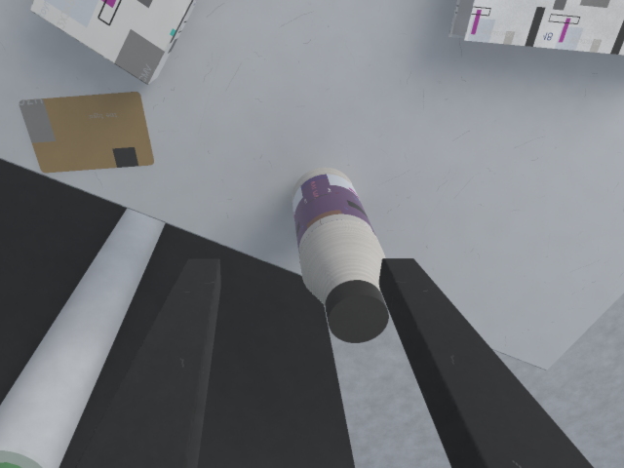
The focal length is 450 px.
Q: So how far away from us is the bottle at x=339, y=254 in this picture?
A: 24.4 cm
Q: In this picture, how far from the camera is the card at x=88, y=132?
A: 31.6 cm
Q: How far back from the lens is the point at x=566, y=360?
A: 181.2 cm
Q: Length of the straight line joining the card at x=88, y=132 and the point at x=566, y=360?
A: 195.9 cm
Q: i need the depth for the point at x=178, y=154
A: 33.1 cm
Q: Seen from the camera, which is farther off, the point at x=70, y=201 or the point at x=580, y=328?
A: the point at x=70, y=201
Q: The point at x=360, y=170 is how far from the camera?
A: 35.1 cm
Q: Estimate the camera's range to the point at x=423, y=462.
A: 204.2 cm
